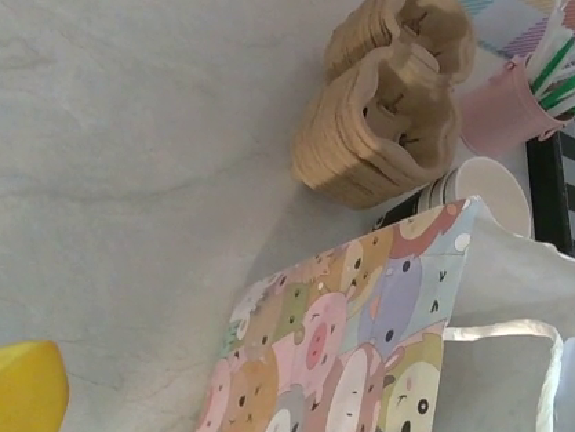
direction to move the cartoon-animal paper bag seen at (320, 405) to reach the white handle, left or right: right
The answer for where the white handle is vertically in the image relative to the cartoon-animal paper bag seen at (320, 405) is up.
